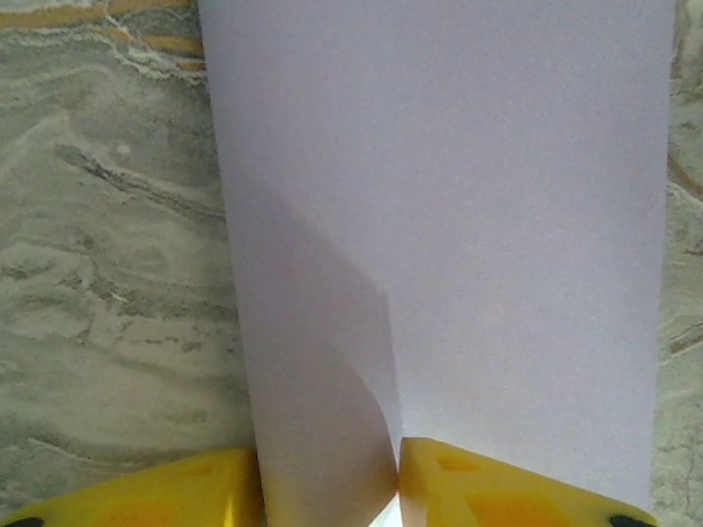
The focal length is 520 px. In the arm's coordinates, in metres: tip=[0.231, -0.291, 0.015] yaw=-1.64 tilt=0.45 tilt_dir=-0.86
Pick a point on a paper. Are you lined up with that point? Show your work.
Paper: pixel (452, 195)
Where the gripper would land: (321, 468)
Offset right in the image ≈ 0.025 m
Offset up in the image ≈ 0.049 m
Image right, in the arm's axes = (cos(yaw), sin(yaw)) = (cos(-1.64), sin(-1.64)) = (-0.069, -0.998)
Image up, in the arm's axes = (-sin(yaw), cos(yaw)) = (0.998, -0.069)
Move = offset right · image right + offset up · image up = 0.025 · (-0.069, -0.998) + 0.049 · (0.998, -0.069) = (0.047, -0.028) m
Target = tip + move = (0.231, -0.291) + (0.047, -0.028) = (0.278, -0.319) m
Length of the move = √(0.047² + (-0.028)²) = 0.055 m
Lined up (within 0.02 m)? 0.055 ≥ 0.02, so no
